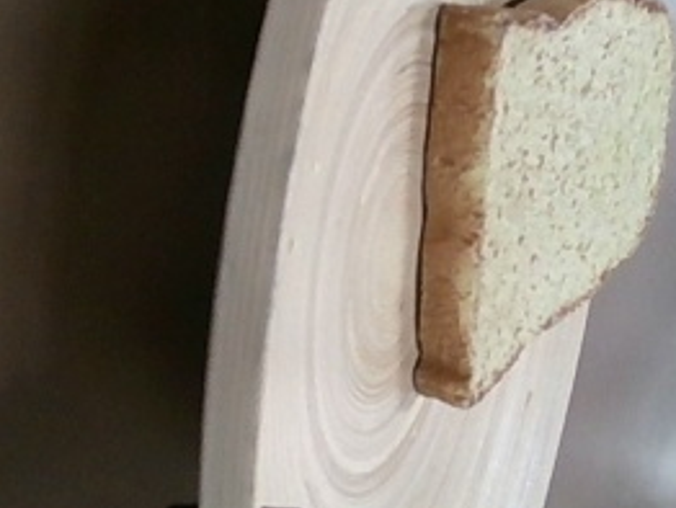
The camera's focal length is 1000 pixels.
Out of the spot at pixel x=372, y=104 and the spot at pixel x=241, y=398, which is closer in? The spot at pixel x=241, y=398.
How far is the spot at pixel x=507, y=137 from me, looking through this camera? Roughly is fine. About 24 centimeters.
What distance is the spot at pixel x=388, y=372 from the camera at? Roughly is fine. About 25 centimeters.
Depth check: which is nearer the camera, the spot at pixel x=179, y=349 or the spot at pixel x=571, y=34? The spot at pixel x=179, y=349.
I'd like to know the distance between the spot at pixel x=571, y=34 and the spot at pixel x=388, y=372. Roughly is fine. About 10 centimeters.
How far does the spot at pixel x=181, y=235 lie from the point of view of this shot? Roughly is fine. About 22 centimeters.
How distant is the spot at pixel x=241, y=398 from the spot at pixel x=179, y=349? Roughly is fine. About 10 centimeters.
